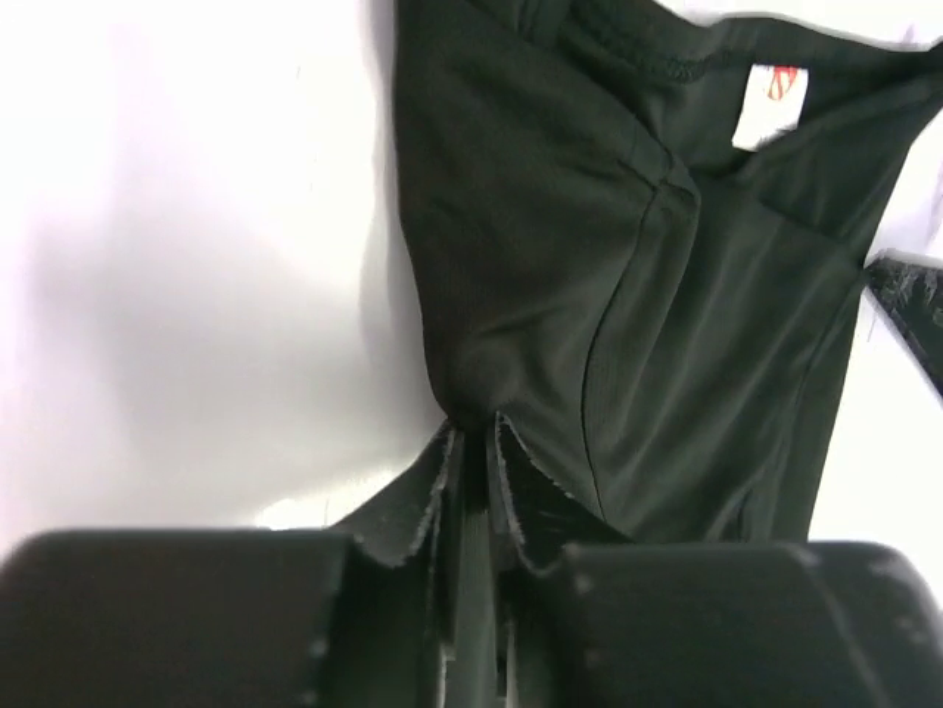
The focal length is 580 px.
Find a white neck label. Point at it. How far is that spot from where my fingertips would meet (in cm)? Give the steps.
Where the fingertips would meet: pixel (473, 429), depth: about 14.9 cm
White neck label: pixel (772, 102), depth: about 18.4 cm
Ahead = object depth - fingertip depth = 18.4 - 14.9 = 3.5 cm
Right of the fingertips: about 9.6 cm
Down from the fingertips: about -10.0 cm
Distance = sqrt(ahead^2 + right^2 + down^2) = sqrt(3.5^2 + 9.6^2 + (-10.0)^2) = 14.3 cm
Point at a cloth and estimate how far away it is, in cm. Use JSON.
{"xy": [590, 264], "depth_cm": 15.3}
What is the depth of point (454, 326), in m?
0.139
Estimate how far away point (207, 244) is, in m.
0.106
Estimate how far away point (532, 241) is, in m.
0.143
